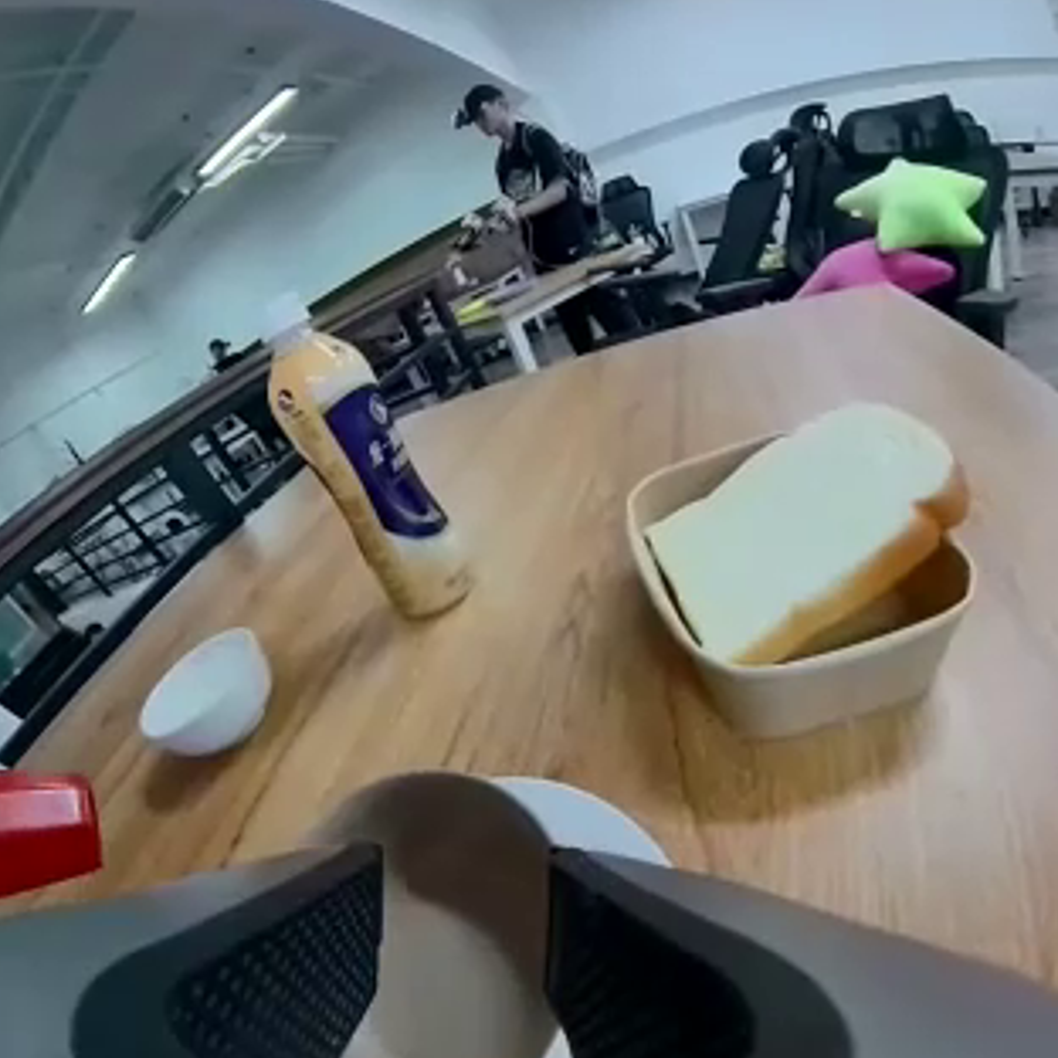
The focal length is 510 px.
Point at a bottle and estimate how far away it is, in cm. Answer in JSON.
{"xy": [320, 388], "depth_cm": 26.4}
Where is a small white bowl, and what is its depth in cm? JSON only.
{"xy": [184, 696], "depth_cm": 34.7}
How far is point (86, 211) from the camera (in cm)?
333.4
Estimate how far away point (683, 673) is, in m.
0.23
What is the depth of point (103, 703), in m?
0.51
